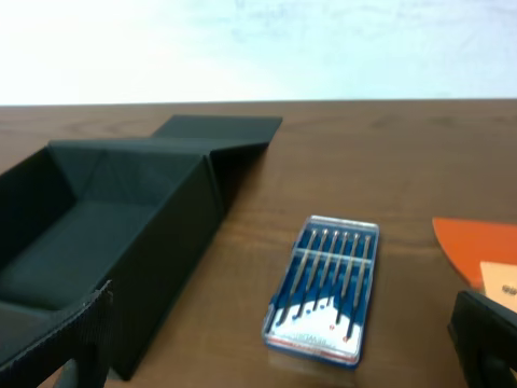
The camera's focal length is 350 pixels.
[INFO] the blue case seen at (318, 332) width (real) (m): 0.074
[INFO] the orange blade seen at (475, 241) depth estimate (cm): 30.1
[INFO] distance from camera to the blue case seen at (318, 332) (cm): 25.9
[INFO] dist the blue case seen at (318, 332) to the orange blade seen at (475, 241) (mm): 159
